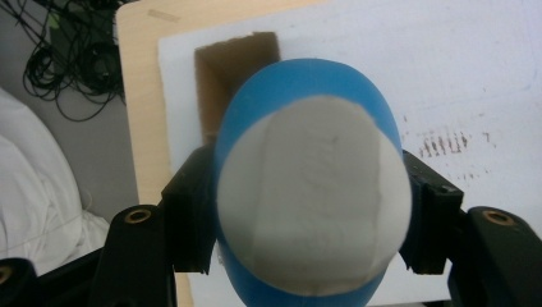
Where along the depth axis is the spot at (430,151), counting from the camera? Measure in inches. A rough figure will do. 17
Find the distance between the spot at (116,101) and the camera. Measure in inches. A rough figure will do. 49
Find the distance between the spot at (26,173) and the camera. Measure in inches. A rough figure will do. 48
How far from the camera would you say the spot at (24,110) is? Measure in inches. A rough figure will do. 50
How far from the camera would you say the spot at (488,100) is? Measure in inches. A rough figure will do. 17
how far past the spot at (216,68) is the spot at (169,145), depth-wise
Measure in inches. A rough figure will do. 5
